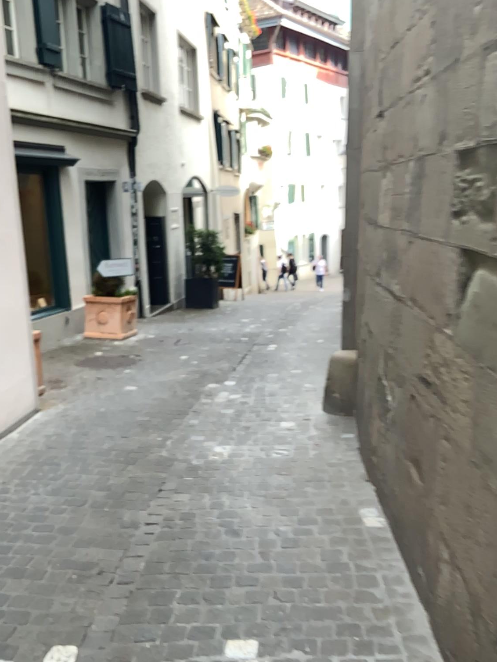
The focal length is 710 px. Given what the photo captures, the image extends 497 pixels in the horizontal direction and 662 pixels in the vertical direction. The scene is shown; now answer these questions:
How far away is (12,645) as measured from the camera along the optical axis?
2.51 meters

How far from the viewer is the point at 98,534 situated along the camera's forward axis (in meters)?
3.38

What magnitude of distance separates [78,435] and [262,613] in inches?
102

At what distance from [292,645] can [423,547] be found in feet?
2.01

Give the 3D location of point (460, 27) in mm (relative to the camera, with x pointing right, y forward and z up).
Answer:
(675, 2285, 967)

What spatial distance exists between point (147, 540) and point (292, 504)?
79 cm

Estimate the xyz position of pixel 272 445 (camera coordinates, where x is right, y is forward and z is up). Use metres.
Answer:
(0.16, 4.72, -0.77)

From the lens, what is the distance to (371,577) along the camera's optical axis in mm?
2920

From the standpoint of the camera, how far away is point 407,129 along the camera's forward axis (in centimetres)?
296

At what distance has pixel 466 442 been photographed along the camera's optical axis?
2.20 metres

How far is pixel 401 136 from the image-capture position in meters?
3.06

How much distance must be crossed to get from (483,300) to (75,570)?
2121 millimetres

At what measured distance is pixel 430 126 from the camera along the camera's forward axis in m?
2.52

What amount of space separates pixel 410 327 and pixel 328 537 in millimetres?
1067

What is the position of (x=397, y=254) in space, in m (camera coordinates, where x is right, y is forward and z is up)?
(0.67, 3.19, 0.34)

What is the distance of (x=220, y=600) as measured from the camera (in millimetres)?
2810

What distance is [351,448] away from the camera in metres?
4.61
